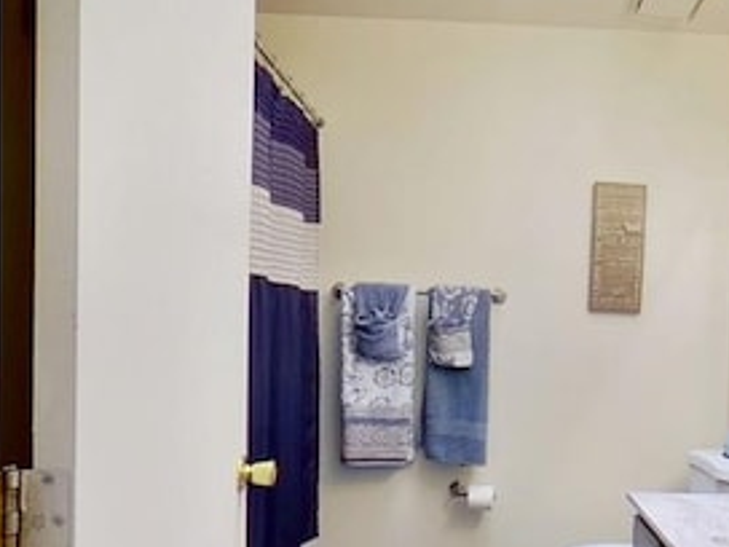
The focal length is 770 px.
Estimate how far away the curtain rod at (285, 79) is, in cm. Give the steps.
Edges: (254, 49), (322, 128)
Real span ≈ 34.5 cm
Apparent span = √((322 − 254)² + (128 − 49)²) = 104 px
Depth = focal length × real span ÷ apparent span = 770 × 34.5 ÷ 104 = 255.4 cm
